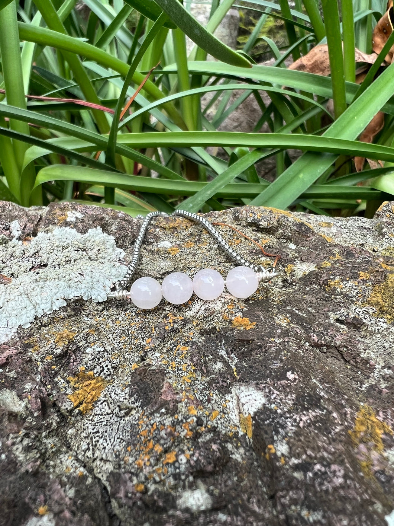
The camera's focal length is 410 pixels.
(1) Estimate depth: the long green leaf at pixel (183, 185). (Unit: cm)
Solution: Approximately 15.7 centimeters
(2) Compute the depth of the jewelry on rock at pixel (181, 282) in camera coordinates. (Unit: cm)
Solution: Approximately 10.7 centimeters
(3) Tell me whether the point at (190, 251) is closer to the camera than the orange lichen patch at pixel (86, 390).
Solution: No
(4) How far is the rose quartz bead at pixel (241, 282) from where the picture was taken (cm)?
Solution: Approximately 10.8 centimeters
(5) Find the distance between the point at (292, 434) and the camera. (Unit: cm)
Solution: Approximately 7.6 centimeters
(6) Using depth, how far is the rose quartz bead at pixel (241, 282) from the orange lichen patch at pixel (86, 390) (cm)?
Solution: Approximately 4.6 centimeters
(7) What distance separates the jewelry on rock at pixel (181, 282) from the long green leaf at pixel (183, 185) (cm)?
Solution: Approximately 6.0 centimeters
